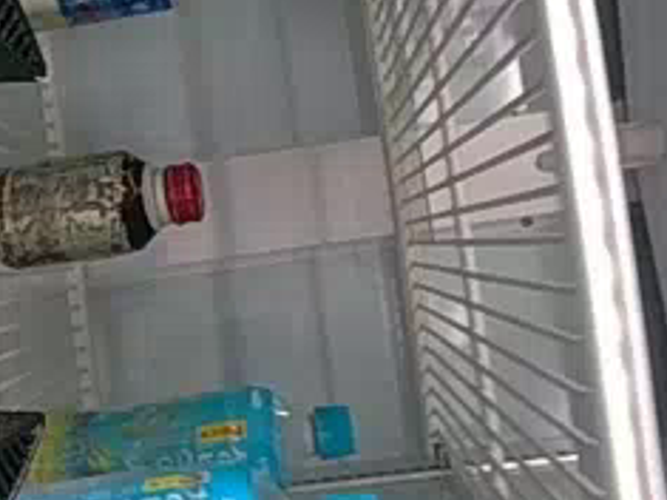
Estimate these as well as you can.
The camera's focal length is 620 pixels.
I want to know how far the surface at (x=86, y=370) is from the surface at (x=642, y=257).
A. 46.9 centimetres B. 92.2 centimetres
A. 46.9 centimetres
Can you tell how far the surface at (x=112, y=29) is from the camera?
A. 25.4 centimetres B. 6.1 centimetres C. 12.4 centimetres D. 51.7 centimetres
D. 51.7 centimetres
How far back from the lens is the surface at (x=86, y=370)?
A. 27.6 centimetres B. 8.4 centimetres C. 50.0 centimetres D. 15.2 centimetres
C. 50.0 centimetres
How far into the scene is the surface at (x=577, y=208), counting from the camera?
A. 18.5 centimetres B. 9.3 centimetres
A. 18.5 centimetres
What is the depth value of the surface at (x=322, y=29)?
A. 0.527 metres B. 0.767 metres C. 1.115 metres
A. 0.527 metres
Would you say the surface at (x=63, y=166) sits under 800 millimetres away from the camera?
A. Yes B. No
A. Yes
